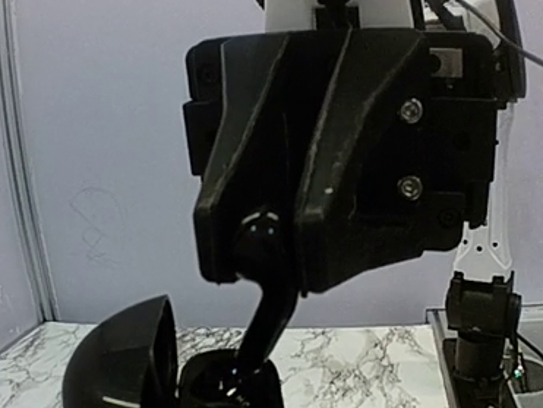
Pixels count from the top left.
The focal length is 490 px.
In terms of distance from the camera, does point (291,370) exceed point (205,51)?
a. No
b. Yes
b
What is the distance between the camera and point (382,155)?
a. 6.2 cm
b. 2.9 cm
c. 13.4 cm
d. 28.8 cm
c
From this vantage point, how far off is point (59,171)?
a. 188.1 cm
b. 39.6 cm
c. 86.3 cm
c
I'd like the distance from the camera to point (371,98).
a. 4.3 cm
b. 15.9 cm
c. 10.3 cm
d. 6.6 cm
c
